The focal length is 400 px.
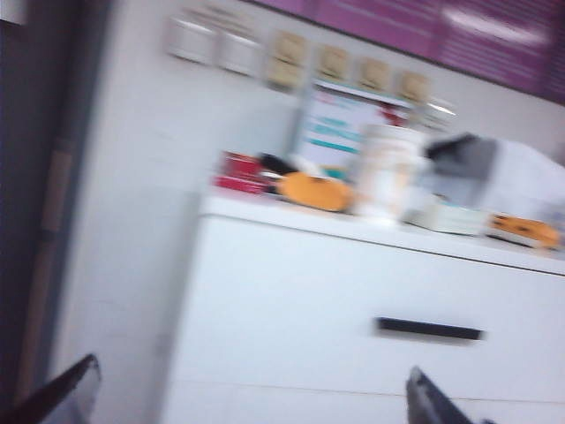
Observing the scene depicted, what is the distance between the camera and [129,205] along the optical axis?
3.382ft

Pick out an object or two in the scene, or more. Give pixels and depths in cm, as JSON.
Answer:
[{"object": "drawer handle", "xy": [429, 329], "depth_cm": 49.1}]

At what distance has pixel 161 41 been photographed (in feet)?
3.237

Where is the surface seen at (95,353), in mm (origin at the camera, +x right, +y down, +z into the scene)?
(-514, 373, 1067)

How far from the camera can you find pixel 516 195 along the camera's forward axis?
2.596 feet

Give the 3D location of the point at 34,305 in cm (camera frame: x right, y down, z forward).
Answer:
(-65.3, 23.6, 103.0)

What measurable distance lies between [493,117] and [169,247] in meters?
1.054

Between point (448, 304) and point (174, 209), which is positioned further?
point (174, 209)

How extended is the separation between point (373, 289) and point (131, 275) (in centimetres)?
78.1

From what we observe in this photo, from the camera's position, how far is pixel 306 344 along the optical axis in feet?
1.540

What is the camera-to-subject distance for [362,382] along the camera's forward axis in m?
0.496

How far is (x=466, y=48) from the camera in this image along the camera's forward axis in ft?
3.914

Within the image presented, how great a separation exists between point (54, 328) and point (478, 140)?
3.589 ft

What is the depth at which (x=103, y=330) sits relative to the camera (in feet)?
3.488

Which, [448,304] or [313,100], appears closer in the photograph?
[448,304]

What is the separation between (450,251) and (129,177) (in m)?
0.814

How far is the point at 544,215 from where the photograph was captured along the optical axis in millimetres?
809

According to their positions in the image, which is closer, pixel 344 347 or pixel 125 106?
pixel 344 347
